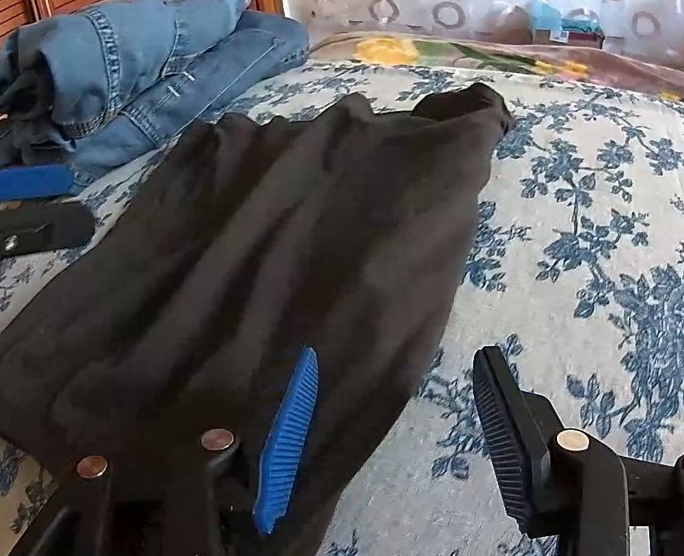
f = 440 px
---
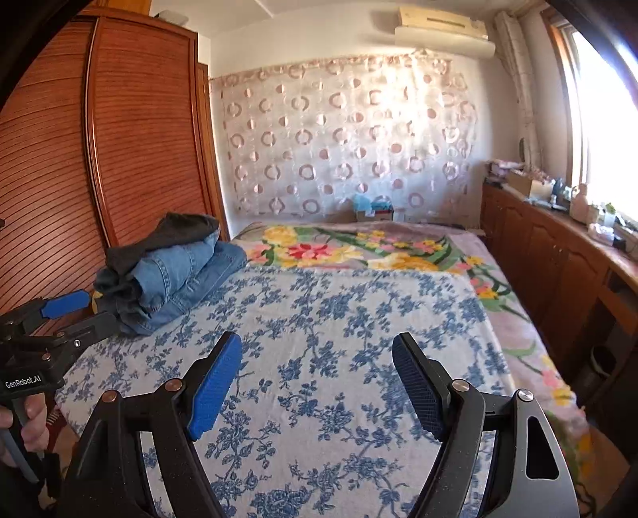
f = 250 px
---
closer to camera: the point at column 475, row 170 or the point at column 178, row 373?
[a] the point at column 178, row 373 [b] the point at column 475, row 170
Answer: [a]
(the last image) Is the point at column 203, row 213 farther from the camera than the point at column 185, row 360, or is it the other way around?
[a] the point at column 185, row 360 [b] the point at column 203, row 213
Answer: [b]
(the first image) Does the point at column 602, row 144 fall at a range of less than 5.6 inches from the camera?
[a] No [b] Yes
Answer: [a]
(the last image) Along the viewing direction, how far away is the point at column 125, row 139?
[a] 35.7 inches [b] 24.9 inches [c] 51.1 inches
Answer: [b]
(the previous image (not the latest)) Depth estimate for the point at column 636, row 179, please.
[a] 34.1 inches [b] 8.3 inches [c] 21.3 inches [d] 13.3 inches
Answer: [b]
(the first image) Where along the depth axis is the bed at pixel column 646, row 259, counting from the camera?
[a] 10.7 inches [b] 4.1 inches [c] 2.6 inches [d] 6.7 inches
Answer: [d]
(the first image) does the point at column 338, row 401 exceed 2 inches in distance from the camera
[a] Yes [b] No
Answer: [a]
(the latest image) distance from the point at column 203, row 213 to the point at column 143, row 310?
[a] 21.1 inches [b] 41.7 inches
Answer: [b]
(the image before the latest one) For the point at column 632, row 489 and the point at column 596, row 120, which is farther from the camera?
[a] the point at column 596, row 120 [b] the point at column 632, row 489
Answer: [a]
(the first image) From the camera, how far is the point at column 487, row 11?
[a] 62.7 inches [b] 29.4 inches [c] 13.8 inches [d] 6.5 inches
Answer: [a]
